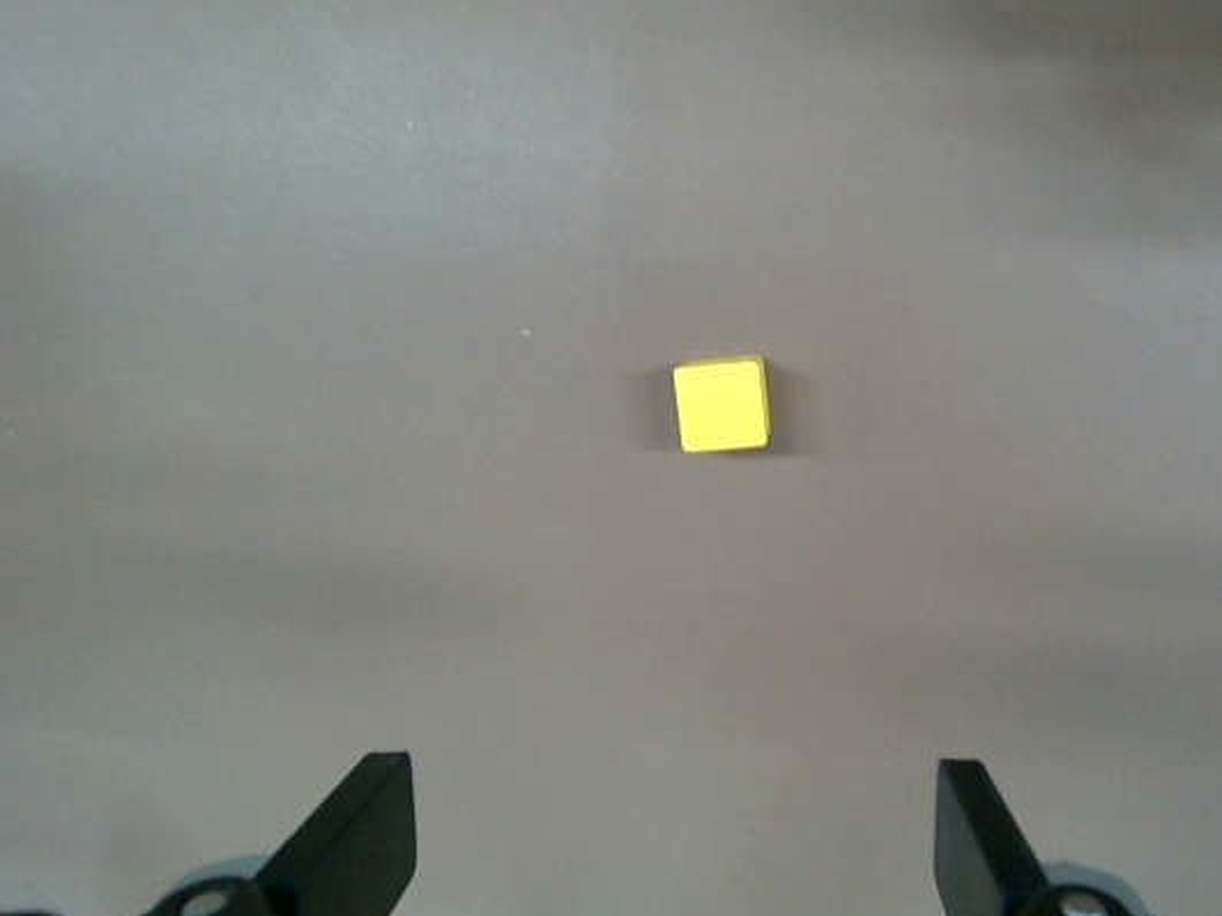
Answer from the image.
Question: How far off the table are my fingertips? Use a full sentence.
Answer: The tool tip's height over the table is 41.0 cm.

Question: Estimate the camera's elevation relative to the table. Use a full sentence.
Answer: The camera is 55.9 cm above the table.

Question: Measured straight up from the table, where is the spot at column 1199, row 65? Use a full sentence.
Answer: Relative to the table, the height of the spot at column 1199, row 65 is 0.0 cm.

